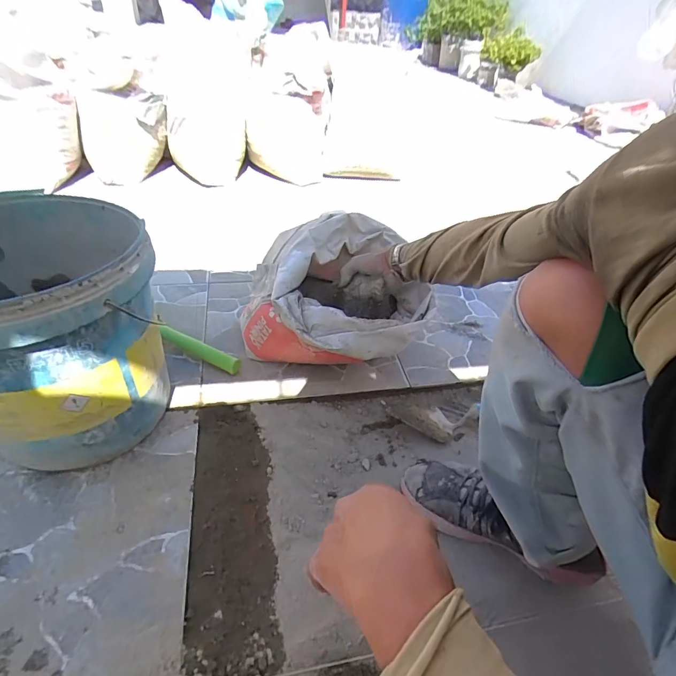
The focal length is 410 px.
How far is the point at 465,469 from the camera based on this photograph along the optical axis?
0.659 m

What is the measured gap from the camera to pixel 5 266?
637 millimetres

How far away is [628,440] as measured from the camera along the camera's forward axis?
0.322 meters

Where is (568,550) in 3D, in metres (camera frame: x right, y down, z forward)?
(0.291, 0.268, 0.513)

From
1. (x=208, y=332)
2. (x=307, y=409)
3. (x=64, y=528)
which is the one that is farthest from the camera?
(x=208, y=332)

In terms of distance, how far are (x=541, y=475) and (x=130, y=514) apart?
552 millimetres

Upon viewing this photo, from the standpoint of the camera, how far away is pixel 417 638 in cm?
19.9

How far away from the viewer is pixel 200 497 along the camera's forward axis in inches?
24.35

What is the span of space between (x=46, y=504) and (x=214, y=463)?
235mm

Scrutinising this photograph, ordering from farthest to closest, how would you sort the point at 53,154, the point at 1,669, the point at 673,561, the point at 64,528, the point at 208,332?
the point at 53,154
the point at 208,332
the point at 64,528
the point at 1,669
the point at 673,561

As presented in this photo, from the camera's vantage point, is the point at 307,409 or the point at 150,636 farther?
the point at 307,409

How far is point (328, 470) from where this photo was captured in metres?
0.677

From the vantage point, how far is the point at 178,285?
1013 millimetres

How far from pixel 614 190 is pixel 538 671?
56.0 centimetres

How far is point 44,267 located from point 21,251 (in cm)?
3.9

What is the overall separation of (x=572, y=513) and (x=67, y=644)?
2.038 ft

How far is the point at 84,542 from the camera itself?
55.3cm

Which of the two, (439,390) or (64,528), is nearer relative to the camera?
(64,528)

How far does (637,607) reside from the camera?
37.7cm

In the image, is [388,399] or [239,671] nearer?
[239,671]

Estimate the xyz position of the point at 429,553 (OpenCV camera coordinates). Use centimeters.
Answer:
(5.4, 12.7, 24.0)

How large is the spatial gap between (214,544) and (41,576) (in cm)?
21.2

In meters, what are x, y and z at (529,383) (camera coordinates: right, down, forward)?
(0.171, 0.040, 0.363)
